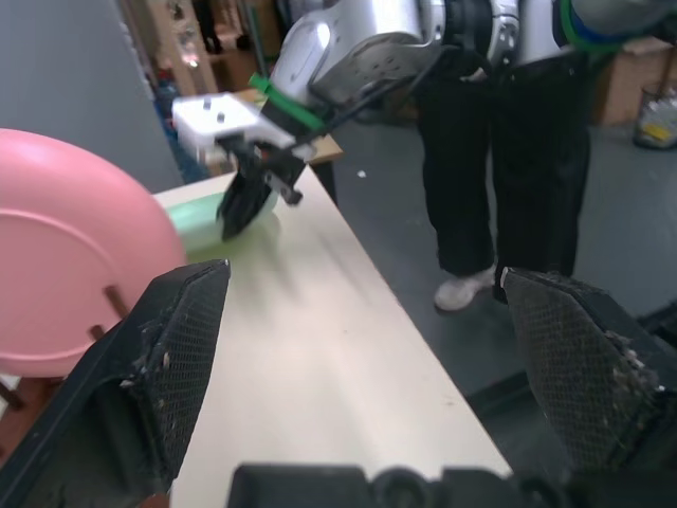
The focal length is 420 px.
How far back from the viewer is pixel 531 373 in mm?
91

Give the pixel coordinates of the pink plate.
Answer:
[74, 255]

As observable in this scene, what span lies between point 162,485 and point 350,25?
0.996 feet

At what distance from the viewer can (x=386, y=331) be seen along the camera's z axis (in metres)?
0.357

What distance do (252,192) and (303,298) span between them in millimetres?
111

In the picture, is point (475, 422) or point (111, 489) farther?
point (475, 422)

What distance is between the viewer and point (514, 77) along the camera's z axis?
34.3 centimetres

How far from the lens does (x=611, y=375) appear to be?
6.5cm

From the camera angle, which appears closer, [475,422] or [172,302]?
[172,302]

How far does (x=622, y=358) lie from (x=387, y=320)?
30.8 cm

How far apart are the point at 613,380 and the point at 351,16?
0.297 meters

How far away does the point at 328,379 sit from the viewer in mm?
326

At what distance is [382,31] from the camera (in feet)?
0.930

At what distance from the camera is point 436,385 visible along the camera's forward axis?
12.17 inches

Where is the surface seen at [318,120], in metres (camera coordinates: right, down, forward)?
(-0.016, -0.112, 0.347)

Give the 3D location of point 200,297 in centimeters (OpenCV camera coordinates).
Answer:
(-2.7, 0.8, 8.2)

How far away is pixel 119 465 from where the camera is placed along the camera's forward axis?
6.1 centimetres

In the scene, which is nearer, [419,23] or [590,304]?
[590,304]
